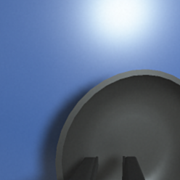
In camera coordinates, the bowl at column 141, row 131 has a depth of 0.146 metres.
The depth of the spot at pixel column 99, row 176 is 0.143 metres.
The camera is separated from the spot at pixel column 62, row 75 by 0.137 metres.
